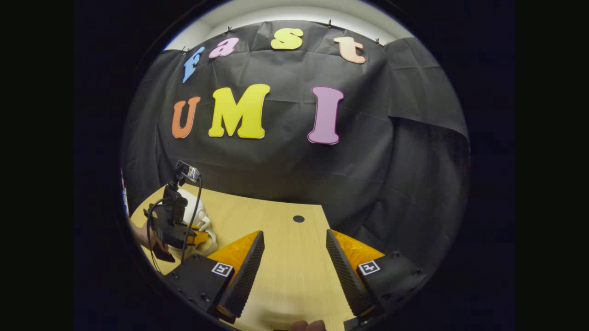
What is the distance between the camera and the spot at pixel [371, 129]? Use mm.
733

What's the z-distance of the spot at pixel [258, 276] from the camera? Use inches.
14.5

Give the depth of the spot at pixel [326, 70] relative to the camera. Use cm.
60.5

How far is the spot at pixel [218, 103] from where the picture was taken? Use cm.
67.8

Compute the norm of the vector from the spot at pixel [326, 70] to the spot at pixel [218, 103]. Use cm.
63.7

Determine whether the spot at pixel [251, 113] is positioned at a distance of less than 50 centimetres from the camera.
No.

